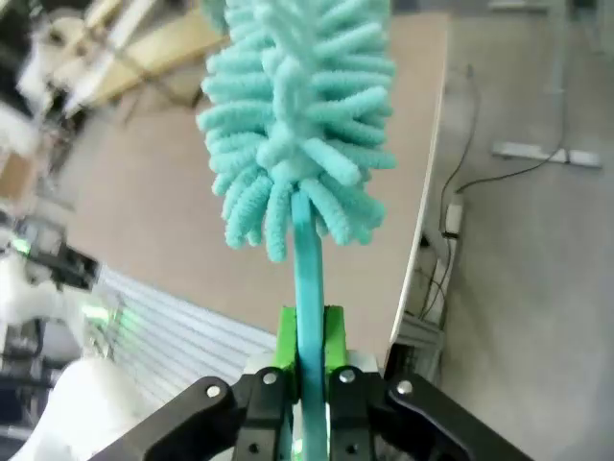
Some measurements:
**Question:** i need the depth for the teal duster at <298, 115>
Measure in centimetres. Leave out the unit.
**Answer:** 10.1

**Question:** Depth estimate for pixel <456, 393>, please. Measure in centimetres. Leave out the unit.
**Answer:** 105.0

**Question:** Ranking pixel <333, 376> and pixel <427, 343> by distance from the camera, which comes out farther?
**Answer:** pixel <427, 343>

